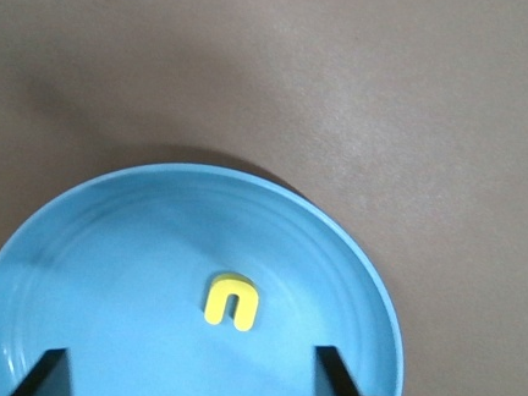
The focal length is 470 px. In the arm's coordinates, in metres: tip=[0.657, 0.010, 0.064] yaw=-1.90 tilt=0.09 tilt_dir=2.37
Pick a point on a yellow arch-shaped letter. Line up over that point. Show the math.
Yellow arch-shaped letter: at (227, 285)
Spot straight below the gripper: (204, 288)
Error right in the image ≈ 0.011 m
Error up in the image ≈ 0.003 m
Image right, in the arm's axes = (cos(yaw), sin(yaw)) = (cos(-1.90), sin(-1.90)) = (-0.323, -0.946)
Image up, in the arm's axes = (-sin(yaw), cos(yaw)) = (0.946, -0.323)
Move = error right · image right + error up · image up = 0.011 · (-0.323, -0.946) + 0.003 · (0.946, -0.323) = (-0.001, -0.011) m
Goal = tip + move = (0.657, 0.010) + (-0.001, -0.011) = (0.656, -0.001) m
Distance to move = √((-0.001)² + (-0.011)²) = 0.011 m
Lined up already (within 0.02 m)? 0.011 < 0.02, so yes
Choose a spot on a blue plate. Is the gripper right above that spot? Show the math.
Blue plate: at (105, 276)
Spot straight below the gripper: (204, 288)
Error right in the image ≈ -0.047 m
Error up in the image ≈ 0.005 m
Image right, in the arm's axes = (cos(yaw), sin(yaw)) = (cos(-1.90), sin(-1.90)) = (-0.323, -0.946)
Image up, in the arm's axes = (-sin(yaw), cos(yaw)) = (0.946, -0.323)
Move = error right · image right + error up · image up = -0.047 · (-0.323, -0.946) + 0.005 · (0.946, -0.323) = (0.020, 0.043) m
Goal = tip + move = (0.657, 0.010) + (0.020, 0.043) = (0.677, 0.053) m
Distance to move = √(0.020² + 0.043²) = 0.047 m
Lined up (within 0.02 m)? 0.047 ≥ 0.02, so no
